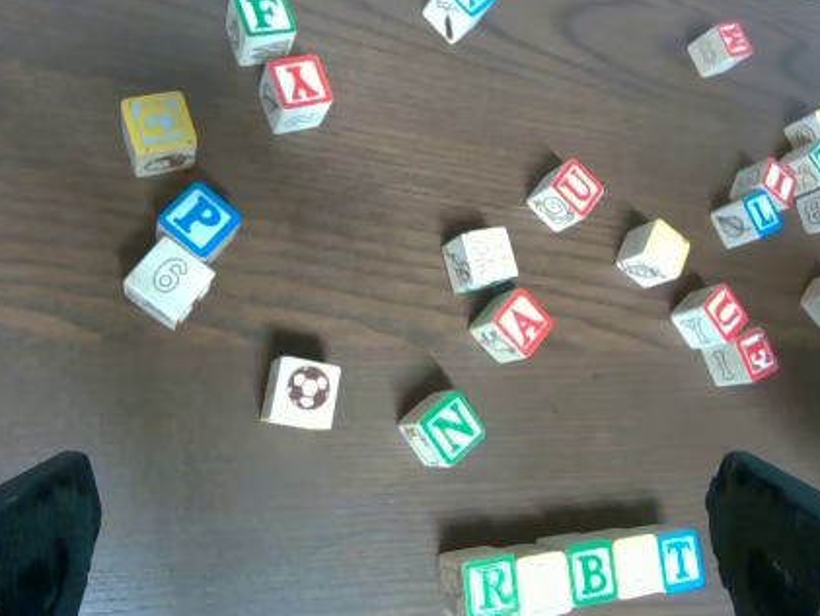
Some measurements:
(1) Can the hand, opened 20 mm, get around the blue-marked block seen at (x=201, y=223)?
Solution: no
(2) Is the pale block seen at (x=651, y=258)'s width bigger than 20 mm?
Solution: yes
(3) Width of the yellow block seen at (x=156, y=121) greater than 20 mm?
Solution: yes
